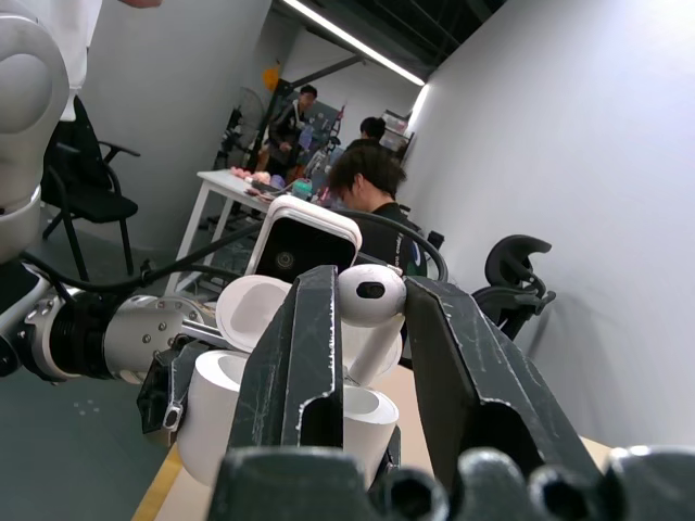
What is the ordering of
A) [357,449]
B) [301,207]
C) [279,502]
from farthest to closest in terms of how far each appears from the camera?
[301,207] → [357,449] → [279,502]

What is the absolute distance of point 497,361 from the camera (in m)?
0.065

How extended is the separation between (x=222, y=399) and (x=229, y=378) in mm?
12

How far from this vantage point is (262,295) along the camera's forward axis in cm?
16.4

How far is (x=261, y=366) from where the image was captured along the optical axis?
0.064 meters

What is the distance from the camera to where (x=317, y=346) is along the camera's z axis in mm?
66

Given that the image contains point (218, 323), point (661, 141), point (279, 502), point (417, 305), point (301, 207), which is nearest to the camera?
point (279, 502)

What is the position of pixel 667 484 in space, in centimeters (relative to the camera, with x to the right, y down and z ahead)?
(3.4, 2.4, 4.5)

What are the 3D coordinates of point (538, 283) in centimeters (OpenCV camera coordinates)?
(54.3, 6.6, 117.6)

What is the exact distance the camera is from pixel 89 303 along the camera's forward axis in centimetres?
27.8

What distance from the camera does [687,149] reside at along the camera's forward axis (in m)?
1.008

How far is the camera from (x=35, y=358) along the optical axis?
0.269m

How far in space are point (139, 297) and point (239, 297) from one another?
0.156 m

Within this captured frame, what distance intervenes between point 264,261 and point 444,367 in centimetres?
14.5

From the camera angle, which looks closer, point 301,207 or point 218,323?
point 218,323

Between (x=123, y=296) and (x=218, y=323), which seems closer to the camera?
(x=218, y=323)

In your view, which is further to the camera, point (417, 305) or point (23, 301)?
point (23, 301)

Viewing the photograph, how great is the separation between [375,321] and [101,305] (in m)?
0.240

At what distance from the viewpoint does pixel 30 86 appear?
0.198m

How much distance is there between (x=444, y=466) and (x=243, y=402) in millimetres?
34

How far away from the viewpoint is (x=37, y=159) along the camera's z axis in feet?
0.755

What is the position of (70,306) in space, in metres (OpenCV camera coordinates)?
(-0.176, 0.030, 0.276)

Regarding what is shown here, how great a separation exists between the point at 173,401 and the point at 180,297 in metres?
0.160
